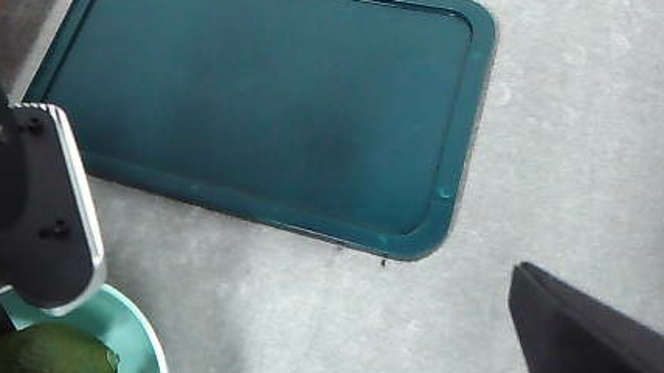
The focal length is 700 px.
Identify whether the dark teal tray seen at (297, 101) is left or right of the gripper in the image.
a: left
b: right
b: right
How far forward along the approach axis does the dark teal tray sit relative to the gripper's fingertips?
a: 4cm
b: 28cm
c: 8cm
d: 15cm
b: 28cm
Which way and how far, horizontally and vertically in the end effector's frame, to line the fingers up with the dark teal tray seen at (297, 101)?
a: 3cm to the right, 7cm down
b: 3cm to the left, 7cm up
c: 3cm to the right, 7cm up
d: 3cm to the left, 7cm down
a: 3cm to the right, 7cm down
